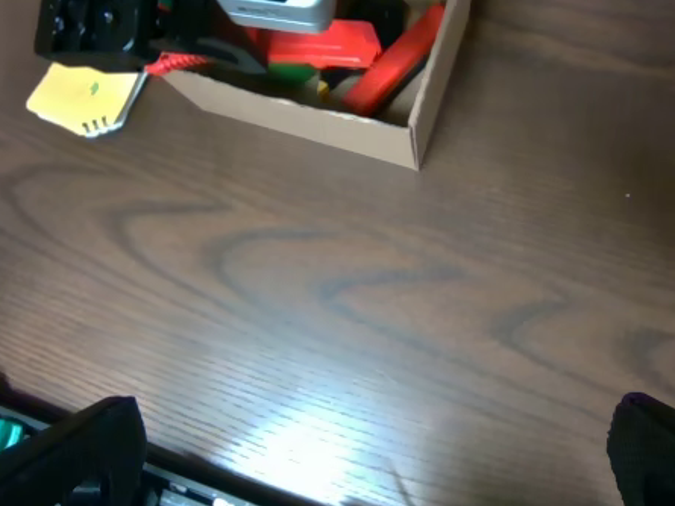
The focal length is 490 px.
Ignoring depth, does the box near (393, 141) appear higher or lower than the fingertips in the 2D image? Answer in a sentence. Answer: The box near (393, 141) is higher in the 2D image.
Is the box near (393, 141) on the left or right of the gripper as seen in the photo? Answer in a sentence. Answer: The side of the gripper that the box near (393, 141) is on is the right.
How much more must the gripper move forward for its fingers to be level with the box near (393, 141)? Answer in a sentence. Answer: The remaining forward travel before the fingers are even with the box near (393, 141) is 25.5 cm.
